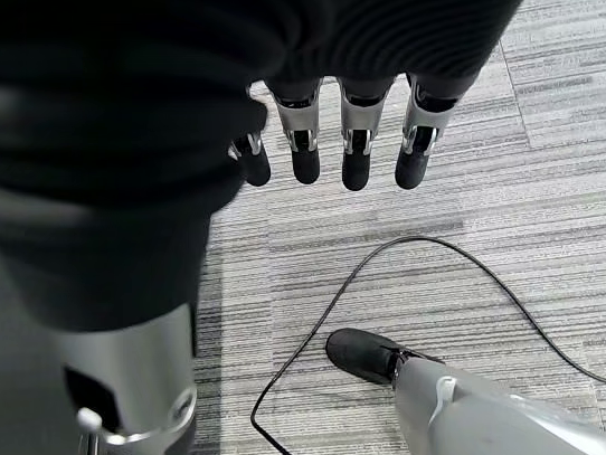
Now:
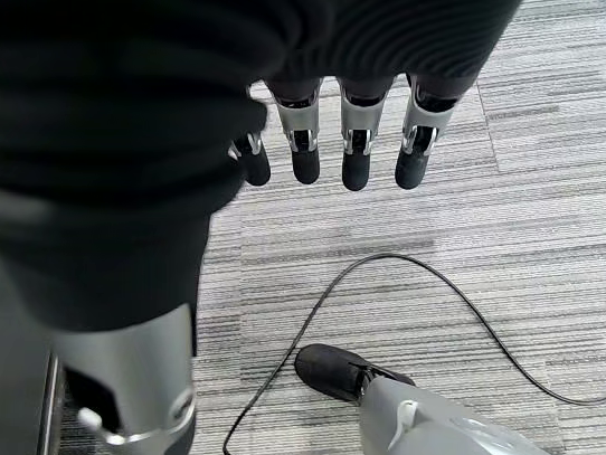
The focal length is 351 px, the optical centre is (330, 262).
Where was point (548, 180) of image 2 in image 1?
[583, 155]
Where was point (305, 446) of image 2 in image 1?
[339, 428]
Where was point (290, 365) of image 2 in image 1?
[320, 349]
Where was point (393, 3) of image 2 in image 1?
on the gripper
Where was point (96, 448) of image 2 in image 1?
hidden
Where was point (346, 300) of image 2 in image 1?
[374, 284]
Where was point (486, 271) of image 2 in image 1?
[520, 251]
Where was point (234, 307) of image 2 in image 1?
[264, 294]
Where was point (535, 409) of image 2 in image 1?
[572, 390]
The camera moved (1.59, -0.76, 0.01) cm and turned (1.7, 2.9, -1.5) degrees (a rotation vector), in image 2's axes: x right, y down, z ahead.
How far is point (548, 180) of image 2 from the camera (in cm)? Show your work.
Same point in image 1: (583, 155)
Lens distortion: small
Without the rotation = (583, 155) rotated by (-1.7, -2.9, 1.5) degrees = (557, 176)
Parallax in x = 557 - 548 = 9 px, too small to triangulate
Depth: about 58.6 cm
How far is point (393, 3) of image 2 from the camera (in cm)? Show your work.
Same point in image 1: it moves with the camera, so can't triangulate
Depth: about 6.3 cm
